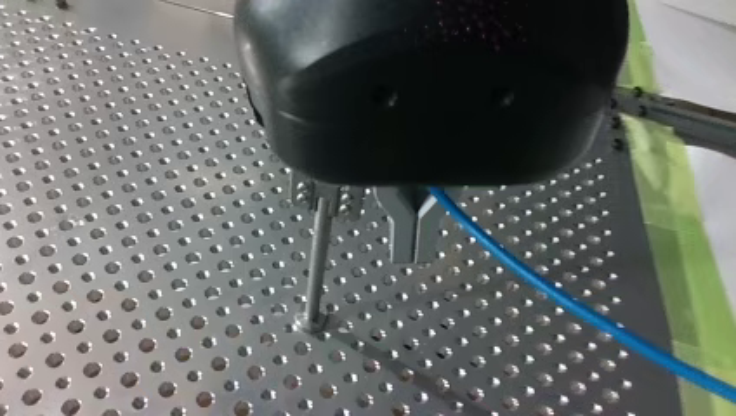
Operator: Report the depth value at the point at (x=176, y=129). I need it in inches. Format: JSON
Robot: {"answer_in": 15.4}
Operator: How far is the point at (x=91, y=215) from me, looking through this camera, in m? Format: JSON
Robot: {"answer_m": 0.334}
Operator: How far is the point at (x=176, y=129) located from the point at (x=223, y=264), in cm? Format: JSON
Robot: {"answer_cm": 12.5}
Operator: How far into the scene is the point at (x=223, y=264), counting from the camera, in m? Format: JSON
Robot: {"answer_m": 0.328}
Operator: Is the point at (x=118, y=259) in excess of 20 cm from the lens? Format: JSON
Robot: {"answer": true}
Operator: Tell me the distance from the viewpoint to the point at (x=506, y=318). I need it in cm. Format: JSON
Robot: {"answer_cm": 33.2}
